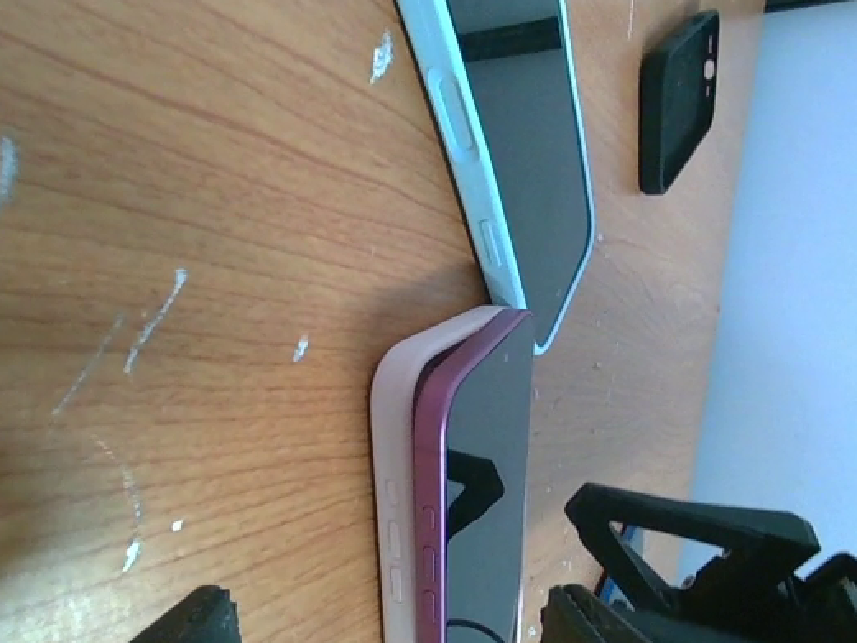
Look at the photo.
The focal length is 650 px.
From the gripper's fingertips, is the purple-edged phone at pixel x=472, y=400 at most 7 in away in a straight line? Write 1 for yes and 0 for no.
1

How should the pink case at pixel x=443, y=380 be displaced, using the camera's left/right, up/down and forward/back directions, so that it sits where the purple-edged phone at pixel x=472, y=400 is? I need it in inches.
Right: 0.3 in; down: 0.2 in; forward: 0.4 in

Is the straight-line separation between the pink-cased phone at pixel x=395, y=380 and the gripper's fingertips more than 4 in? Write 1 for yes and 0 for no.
0

